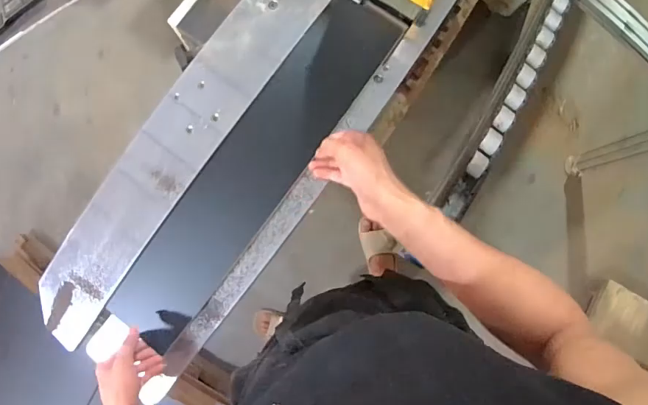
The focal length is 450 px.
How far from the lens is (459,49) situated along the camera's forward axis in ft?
5.35

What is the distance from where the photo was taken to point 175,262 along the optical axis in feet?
1.93

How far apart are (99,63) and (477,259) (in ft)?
5.21

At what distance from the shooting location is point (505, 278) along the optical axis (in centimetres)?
43.3

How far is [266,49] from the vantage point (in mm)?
601

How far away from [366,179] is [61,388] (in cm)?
127.9

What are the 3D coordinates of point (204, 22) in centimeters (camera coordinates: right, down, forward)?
(-26.8, -41.1, 95.1)

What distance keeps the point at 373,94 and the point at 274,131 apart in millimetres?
147

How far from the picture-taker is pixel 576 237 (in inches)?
58.13

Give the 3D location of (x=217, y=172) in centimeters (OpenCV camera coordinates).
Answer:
(-14.2, -4.0, 59.1)

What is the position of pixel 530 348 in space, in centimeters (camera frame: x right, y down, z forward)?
(21.9, 15.3, 42.3)

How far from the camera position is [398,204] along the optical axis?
467 millimetres

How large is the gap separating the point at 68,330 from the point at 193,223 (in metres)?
0.26

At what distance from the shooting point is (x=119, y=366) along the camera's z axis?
0.48 metres

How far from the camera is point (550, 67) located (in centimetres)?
151.5

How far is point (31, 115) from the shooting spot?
5.021 feet
